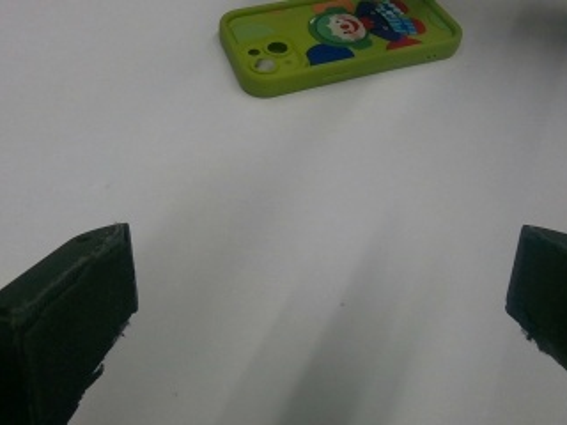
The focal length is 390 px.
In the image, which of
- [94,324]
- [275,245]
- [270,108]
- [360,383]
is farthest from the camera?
[270,108]

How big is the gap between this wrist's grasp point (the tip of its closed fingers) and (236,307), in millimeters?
64

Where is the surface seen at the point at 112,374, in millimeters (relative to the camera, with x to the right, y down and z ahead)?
(-65, 61, 145)

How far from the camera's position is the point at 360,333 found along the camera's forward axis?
0.514 ft

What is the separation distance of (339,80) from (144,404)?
0.646ft

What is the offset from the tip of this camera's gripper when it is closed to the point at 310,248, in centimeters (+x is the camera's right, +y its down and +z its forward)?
(0.2, 0.9, 6.2)

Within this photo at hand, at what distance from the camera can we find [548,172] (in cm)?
20.5

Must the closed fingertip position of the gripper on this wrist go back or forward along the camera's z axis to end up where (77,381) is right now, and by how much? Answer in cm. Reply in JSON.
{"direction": "back", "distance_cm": 4.7}

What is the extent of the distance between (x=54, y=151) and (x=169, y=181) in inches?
2.57

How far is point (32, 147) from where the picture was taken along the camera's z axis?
0.202 meters

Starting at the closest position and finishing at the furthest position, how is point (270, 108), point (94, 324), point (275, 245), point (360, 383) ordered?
1. point (94, 324)
2. point (360, 383)
3. point (275, 245)
4. point (270, 108)

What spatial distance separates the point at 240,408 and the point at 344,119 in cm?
15.6

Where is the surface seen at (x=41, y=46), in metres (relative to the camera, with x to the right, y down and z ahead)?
(-0.155, -0.106, 0.246)

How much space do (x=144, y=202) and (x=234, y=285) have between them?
6.2cm

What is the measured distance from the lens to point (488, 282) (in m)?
0.170

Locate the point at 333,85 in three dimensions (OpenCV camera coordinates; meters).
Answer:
(0.031, -0.077, 0.234)

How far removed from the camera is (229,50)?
0.771 feet

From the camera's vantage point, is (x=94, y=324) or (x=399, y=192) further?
(x=399, y=192)

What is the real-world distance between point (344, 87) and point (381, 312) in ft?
0.455

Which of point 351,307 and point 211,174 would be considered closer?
point 351,307

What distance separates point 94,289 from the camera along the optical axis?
0.237 ft

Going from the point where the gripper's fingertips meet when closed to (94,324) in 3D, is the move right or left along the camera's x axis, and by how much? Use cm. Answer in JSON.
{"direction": "left", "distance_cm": 4.6}

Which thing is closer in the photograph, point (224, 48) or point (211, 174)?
point (211, 174)

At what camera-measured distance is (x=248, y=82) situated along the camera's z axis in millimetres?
222

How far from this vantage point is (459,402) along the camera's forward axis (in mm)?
144

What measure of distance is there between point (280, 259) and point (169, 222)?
5.5 centimetres

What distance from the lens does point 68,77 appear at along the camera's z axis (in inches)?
9.11
